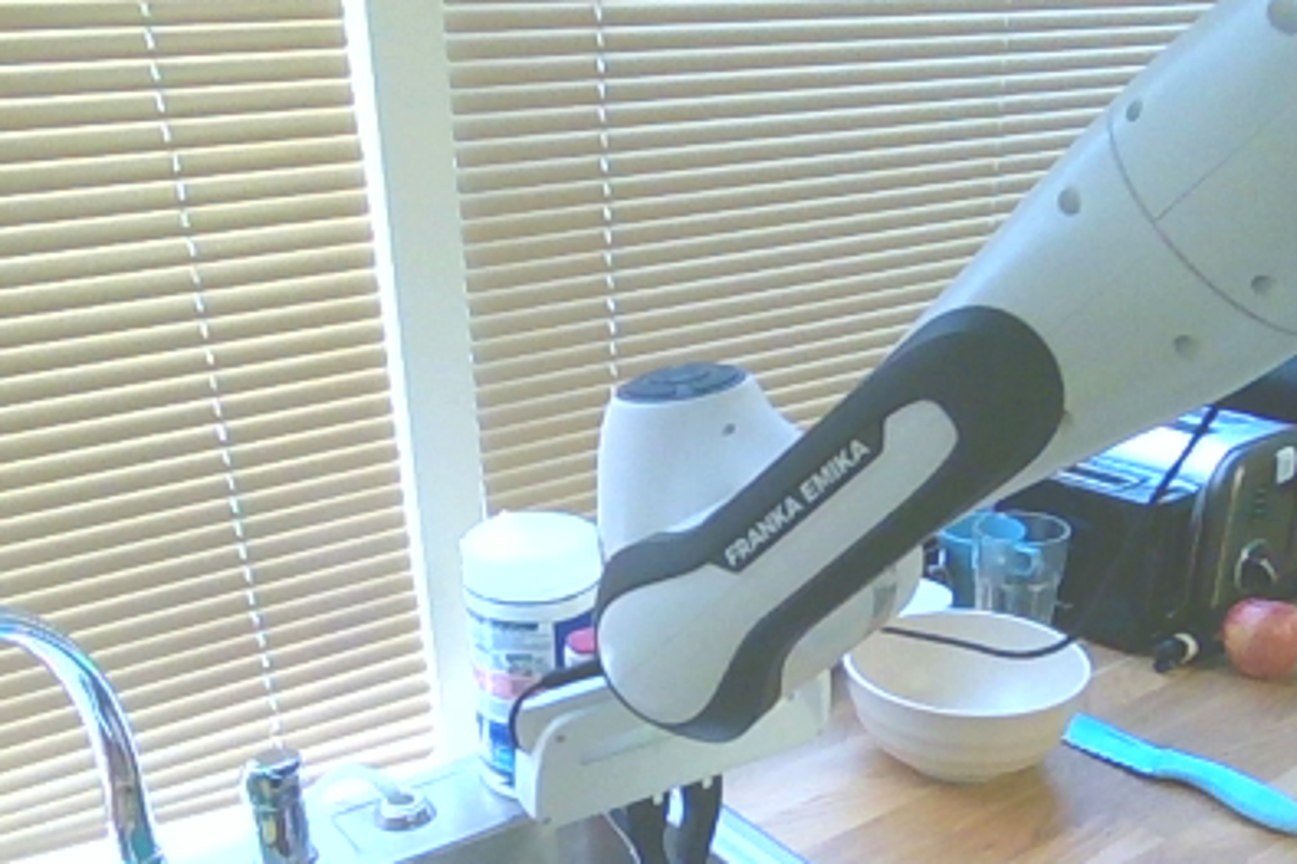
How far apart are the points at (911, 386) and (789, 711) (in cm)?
35.2
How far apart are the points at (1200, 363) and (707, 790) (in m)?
0.428
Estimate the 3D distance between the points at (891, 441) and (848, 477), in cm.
2.3
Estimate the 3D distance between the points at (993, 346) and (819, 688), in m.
0.363
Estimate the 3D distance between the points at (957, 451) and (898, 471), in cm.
2.4
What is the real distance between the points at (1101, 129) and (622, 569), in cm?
25.7
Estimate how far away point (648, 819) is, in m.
0.791
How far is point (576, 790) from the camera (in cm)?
74.4
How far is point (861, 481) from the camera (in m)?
0.488
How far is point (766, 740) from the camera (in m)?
0.792
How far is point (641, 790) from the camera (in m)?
0.767
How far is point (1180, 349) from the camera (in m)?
0.438
